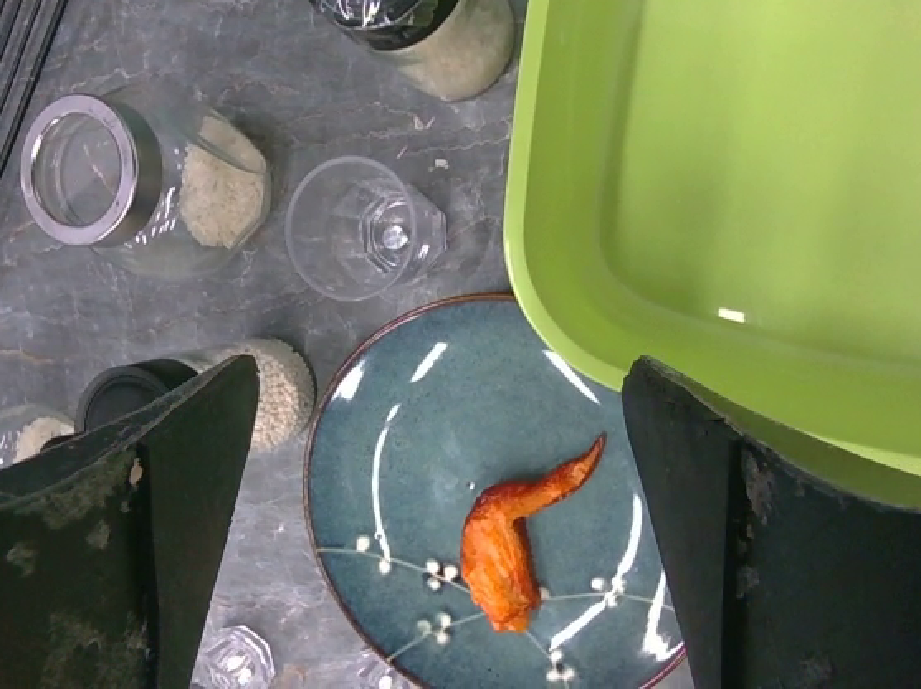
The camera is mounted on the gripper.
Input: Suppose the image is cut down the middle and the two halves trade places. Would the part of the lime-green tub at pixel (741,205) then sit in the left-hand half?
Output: yes
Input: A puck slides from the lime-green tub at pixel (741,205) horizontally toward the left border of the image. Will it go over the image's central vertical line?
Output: yes
